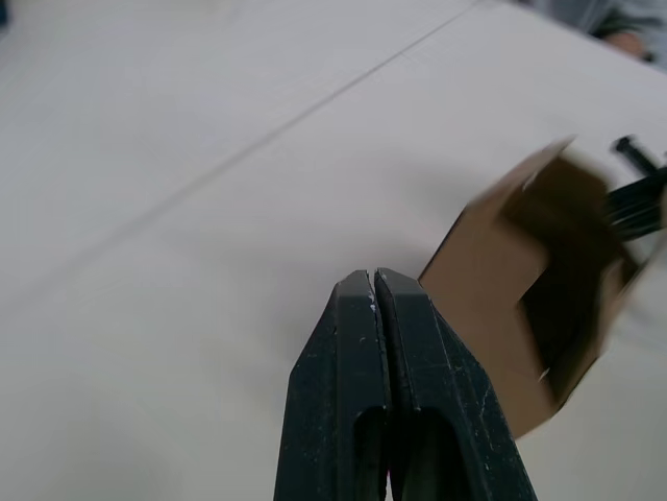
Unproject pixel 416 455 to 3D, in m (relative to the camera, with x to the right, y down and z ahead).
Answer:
(0.012, 0.030, 0.060)

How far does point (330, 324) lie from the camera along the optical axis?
7.3cm

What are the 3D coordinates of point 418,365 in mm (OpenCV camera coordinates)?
(13, 17, 62)

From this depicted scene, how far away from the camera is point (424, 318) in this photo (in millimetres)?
70

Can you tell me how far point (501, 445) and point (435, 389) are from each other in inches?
0.44

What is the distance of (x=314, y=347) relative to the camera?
2.76 inches

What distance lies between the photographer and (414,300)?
74 mm

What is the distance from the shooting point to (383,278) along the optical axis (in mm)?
84

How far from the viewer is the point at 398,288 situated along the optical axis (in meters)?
0.078

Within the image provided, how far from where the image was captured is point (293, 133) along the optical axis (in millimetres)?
337

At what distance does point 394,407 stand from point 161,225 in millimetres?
238

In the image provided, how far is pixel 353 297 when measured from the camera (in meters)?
0.076

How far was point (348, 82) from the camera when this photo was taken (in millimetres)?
399

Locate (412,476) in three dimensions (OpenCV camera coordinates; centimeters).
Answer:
(1.2, 3.5, 6.2)
